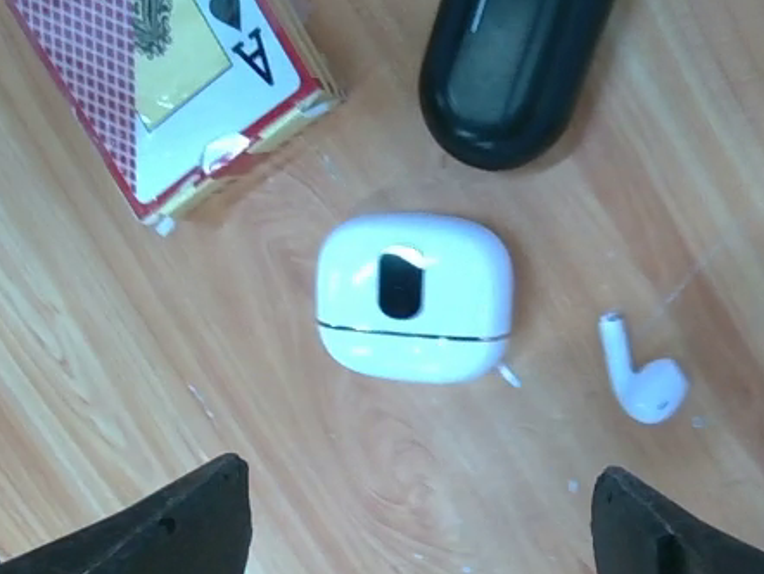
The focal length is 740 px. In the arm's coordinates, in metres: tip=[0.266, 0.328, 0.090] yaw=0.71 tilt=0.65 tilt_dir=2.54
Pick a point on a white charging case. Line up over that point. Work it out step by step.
White charging case: pixel (412, 299)
Where the gripper would land: (480, 382)
Error right in the image ≈ -0.014 m
Error up in the image ≈ 0.027 m
Image right, in the arm's axes = (cos(yaw), sin(yaw)) = (cos(0.71), sin(0.71)) = (0.758, 0.652)
Image up, in the arm's axes = (-sin(yaw), cos(yaw)) = (-0.652, 0.758)
Move = error right * image right + error up * image up = -0.014 * (0.758, 0.652) + 0.027 * (-0.652, 0.758) = (-0.028, 0.011) m
New position = tip + move = (0.266, 0.328) + (-0.028, 0.011) = (0.238, 0.339) m
Length of the move = sqrt((-0.028)^2 + 0.011^2) = 0.030 m
Lined up already (within 0.02 m)? 0.030 >= 0.02, so no
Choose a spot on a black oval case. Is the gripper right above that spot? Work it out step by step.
Black oval case: pixel (519, 19)
Where the gripper would land: (480, 382)
Error right in the image ≈ 0.014 m
Error up in the image ≈ 0.093 m
Image right, in the arm's axes = (cos(yaw), sin(yaw)) = (cos(0.71), sin(0.71)) = (0.758, 0.652)
Image up, in the arm's axes = (-sin(yaw), cos(yaw)) = (-0.652, 0.758)
Move = error right * image right + error up * image up = 0.014 * (0.758, 0.652) + 0.093 * (-0.652, 0.758) = (-0.050, 0.080) m
New position = tip + move = (0.266, 0.328) + (-0.050, 0.080) = (0.216, 0.408) m
Length of the move = sqrt((-0.050)^2 + 0.080^2) = 0.094 m
Lined up (within 0.02 m)? 0.094 >= 0.02, so no
